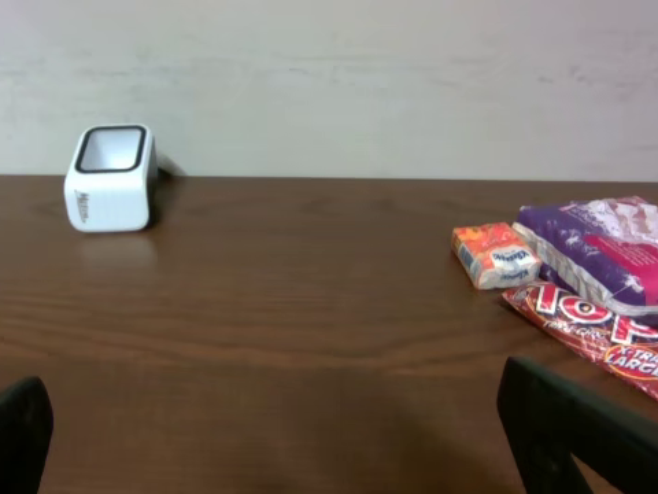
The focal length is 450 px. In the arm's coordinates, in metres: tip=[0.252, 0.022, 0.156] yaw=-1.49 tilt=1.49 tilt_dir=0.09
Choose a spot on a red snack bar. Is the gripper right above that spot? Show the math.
Red snack bar: at (653, 361)
Where the gripper would land: below the picture
Gap right in the picture ≈ 0.257 m
Gap up in the picture ≈ 0.157 m
Picture right, in the arm's axes = (cos(yaw), sin(yaw)) = (cos(-1.49), sin(-1.49)) = (0.081, -0.997)
Picture up, in the arm's axes = (-sin(yaw), cos(yaw)) = (0.997, 0.081)
Move = gap right × picture right + gap up × picture up = 0.257 × (0.081, -0.997) + 0.157 × (0.997, 0.081) = (0.177, -0.244) m
Target = tip + move = (0.252, 0.022) + (0.177, -0.244) = (0.429, -0.222) m
Length of the move = √(0.177² + (-0.244)²) = 0.301 m
Lined up (within 0.02 m)? 0.301 ≥ 0.02, so no
